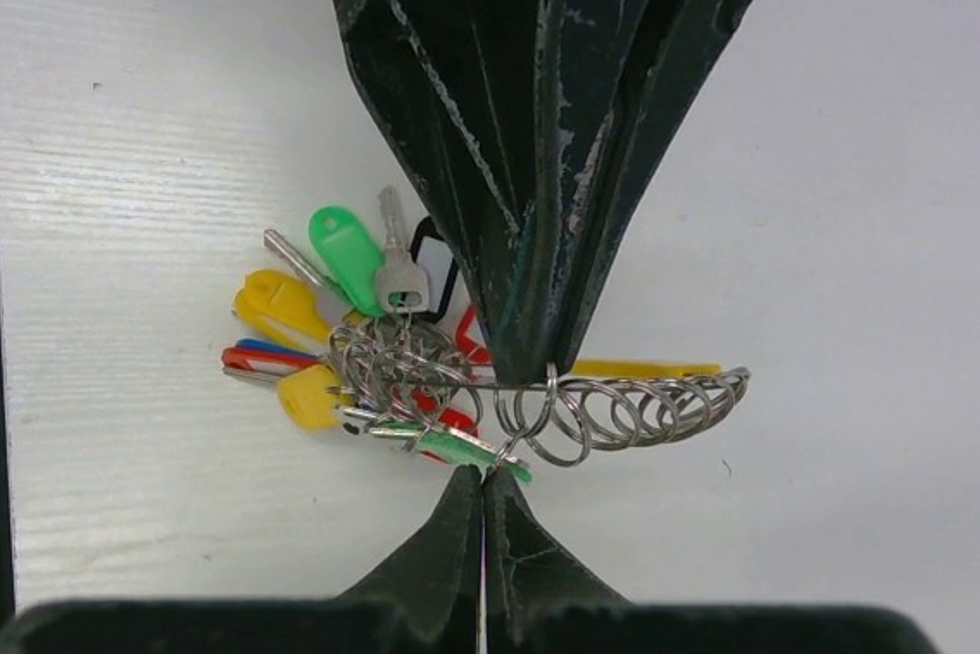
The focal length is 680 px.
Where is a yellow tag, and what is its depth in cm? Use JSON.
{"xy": [307, 399], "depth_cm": 25.4}
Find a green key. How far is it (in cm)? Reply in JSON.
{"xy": [342, 240], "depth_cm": 25.8}
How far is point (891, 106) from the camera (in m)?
0.362
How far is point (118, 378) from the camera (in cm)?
24.6
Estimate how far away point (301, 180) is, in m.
0.264
